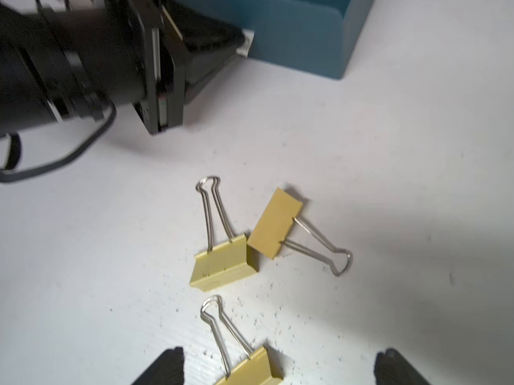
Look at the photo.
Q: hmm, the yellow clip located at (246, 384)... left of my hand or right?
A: Left
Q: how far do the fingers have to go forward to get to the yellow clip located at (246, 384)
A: 2.2 inches
